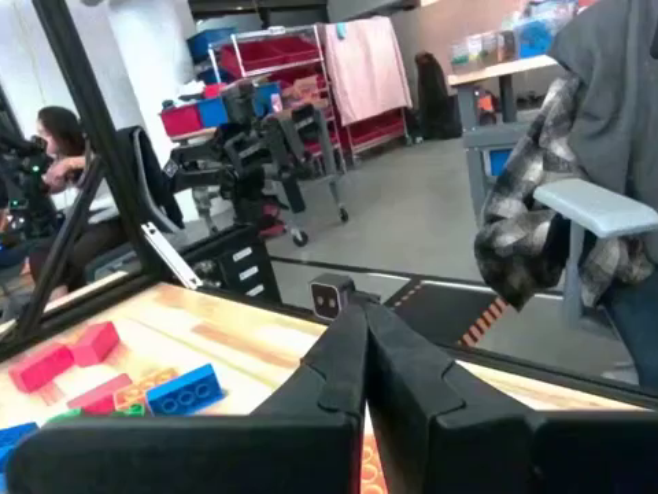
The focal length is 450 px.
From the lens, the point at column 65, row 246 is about 0.67 metres away.
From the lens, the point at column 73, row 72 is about 0.64 metres away.
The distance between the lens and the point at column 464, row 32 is 3.88 metres.
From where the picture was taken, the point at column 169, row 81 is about 3.55 metres away.
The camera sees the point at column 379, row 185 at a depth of 3.78 metres.
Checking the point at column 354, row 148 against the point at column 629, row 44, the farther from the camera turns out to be the point at column 354, row 148.
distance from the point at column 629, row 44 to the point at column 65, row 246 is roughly 0.85 metres
